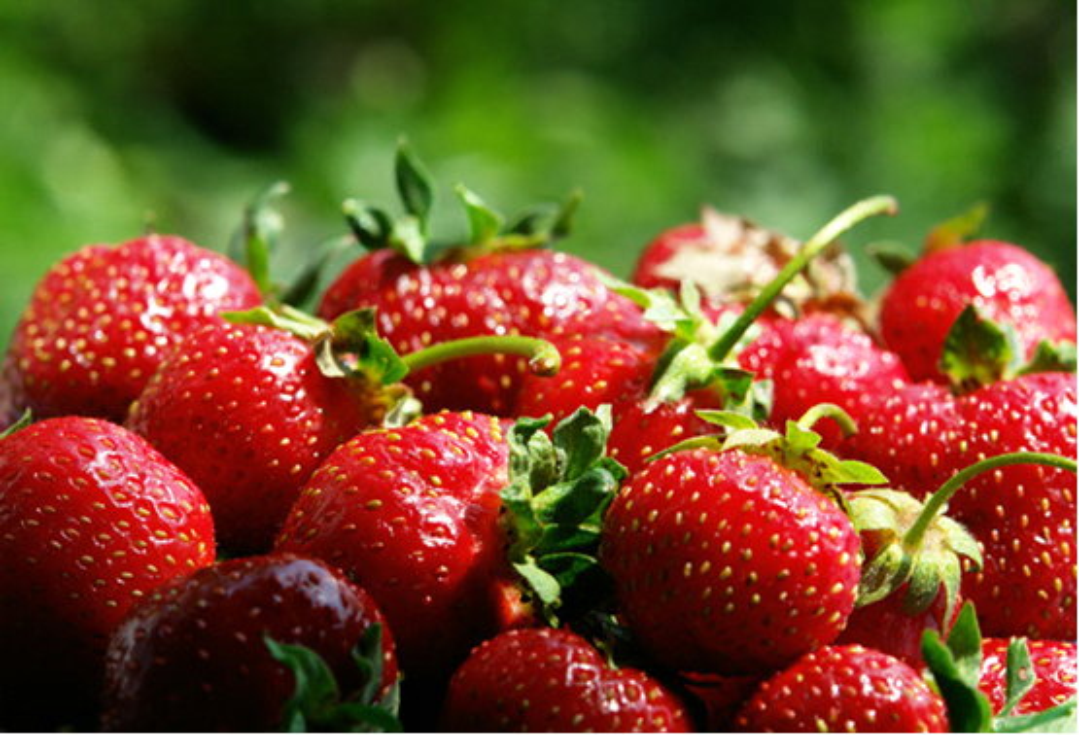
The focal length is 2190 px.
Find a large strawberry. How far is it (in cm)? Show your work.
Position in the image: (471, 290)
Endpoints: (347, 267), (654, 333)
Span in the image = √((654 − 347)² + (333 − 267)²) = 314 px
True span ≈ 3.8 cm
Distance from the camera = focal length × true span / span in the image = 2190 × 3.8 / 314 = 26.5 cm
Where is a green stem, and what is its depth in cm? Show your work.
Position in the image: (798, 267)
Endpoints: (708, 352), (891, 197)
Span in the image = √((891 − 708)² + (352 − 197)²) = 240 px
True span ≈ 2.8 cm
Distance from the camera = focal length × true span / span in the image = 2190 × 2.8 / 240 = 25.6 cm
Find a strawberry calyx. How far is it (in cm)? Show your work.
Position in the image: (382, 362)
Endpoints: (222, 315), (553, 374)
Span in the image = √((553 − 222)² + (374 − 315)²) = 336 px
True span ≈ 3.8 cm
Distance from the camera = focal length × true span / span in the image = 2190 × 3.8 / 336 = 24.8 cm
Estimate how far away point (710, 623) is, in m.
0.213
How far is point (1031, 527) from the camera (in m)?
0.243
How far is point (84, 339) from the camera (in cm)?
26.2
